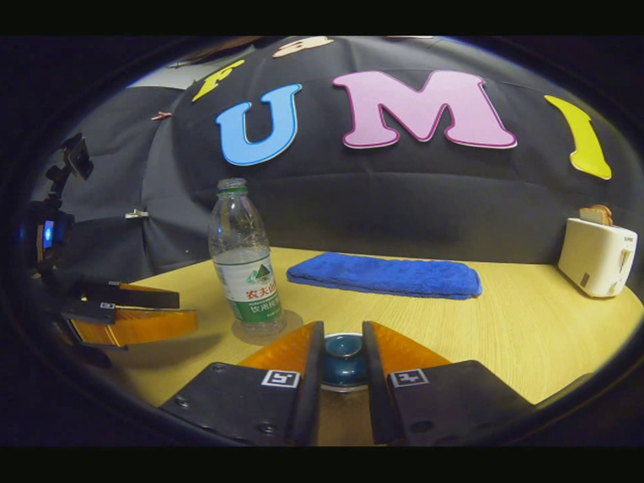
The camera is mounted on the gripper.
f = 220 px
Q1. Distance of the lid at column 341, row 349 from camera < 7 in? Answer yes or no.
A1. yes

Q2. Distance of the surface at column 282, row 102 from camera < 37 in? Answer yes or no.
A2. yes

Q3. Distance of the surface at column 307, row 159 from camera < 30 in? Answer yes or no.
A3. yes

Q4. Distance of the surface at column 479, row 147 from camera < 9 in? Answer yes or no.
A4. no

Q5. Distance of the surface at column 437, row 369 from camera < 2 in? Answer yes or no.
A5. no

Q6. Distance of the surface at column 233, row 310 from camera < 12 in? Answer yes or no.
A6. yes

